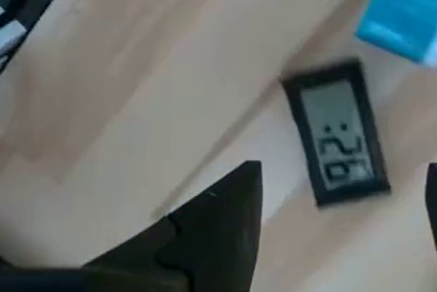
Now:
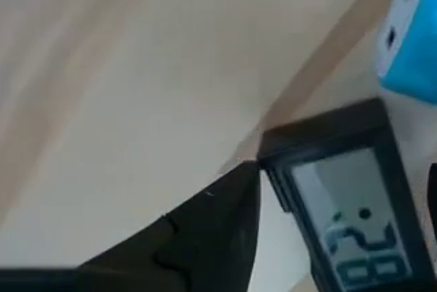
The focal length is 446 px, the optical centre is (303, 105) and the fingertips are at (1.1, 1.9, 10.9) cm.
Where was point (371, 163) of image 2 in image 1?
[349, 91]
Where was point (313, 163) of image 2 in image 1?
[313, 89]
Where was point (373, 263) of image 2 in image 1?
[347, 164]
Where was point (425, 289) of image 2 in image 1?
[380, 186]
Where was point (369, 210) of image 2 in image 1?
[346, 125]
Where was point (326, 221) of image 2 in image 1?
[319, 132]
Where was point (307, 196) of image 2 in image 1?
[308, 112]
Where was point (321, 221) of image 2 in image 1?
[316, 131]
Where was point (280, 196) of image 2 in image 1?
[292, 112]
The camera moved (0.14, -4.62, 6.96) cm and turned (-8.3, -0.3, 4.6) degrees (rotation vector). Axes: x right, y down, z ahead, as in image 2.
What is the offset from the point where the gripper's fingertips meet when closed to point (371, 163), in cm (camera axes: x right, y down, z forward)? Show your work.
Match in image 1: (349, 91)
Lens distortion: small
Corrected for the turn = (349, 91) rotated by (8.3, 0.3, -4.6) degrees = (348, 22)
Parallax in y = 22 - 163 = -141 px
Pixels from centre = 22 - 105 = -83 px
Depth = (focal length * move down - pixels from centre * move ahead) / parallax = (446 * (-4.62) - (-83) * 6.96) / (-141) = (-2060.52 - (-577.68)) / (-141) = -1482.84 / (-141) = 10.5 cm
Right of the camera = (x - centre x) * depth / focal length = (371 - 303) * 10.5 / 446 = 1.6 cm
Down from the camera = (y - centre y) * depth / focal length = (163 - 105) * 10.5 / 446 = 1.4 cm
From the fingertips = (right, down, depth) - fingertips = (1.6, 1.4, 10.5) - (1.1, 1.9, 10.9) = (0.5, -0.5, -0.4) cm
Would the fingertips close on that exact spot? yes
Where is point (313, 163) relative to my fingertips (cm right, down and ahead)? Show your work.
Match in image 1: (313, 89)
Lens distortion: small
Corrected for the turn = (313, 89) rotated by (8.3, 0.3, -4.6) degrees = (312, 23)
Parallax in y = 23 - 163 = -140 px
Pixels from centre = 23 - 105 = -82 px
Depth = (focal length * move down - pixels from centre * move ahead) / parallax = (446 * (-4.62) - (-82) * 6.96) / (-140) = (-2060.52 - (-570.72)) / (-140) = -1489.8 / (-140) = 10.6 cm
Right of the camera = (x - centre x) * depth / focal length = (313 - 303) * 10.6 / 446 = 0.2 cm
Down from the camera = (y - centre y) * depth / focal length = (163 - 105) * 10.6 / 446 = 1.4 cm
From the fingertips = (right, down, depth) - fingertips = (0.2, 1.4, 10.6) - (1.1, 1.9, 10.9) = (-0.9, -0.5, -0.3) cm
Would the fingertips close on that exact spot? yes
